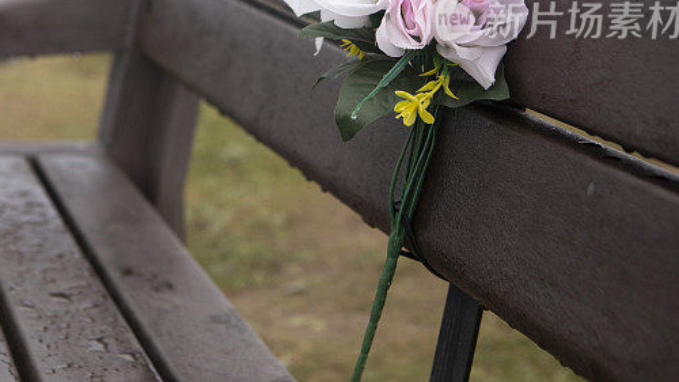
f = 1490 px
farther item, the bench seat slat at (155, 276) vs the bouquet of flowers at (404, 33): the bench seat slat
